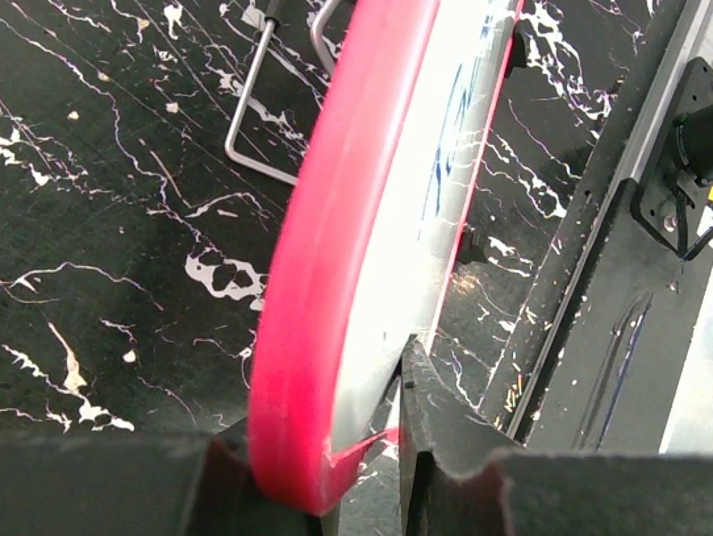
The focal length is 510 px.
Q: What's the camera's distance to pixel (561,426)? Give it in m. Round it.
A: 0.35 m.
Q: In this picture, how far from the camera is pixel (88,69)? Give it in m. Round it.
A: 0.27 m.
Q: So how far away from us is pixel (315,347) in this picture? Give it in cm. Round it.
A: 6 cm.
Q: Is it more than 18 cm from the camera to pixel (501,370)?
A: Yes.
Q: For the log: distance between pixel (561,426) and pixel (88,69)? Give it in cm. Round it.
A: 37 cm.
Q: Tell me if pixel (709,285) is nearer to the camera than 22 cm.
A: No.
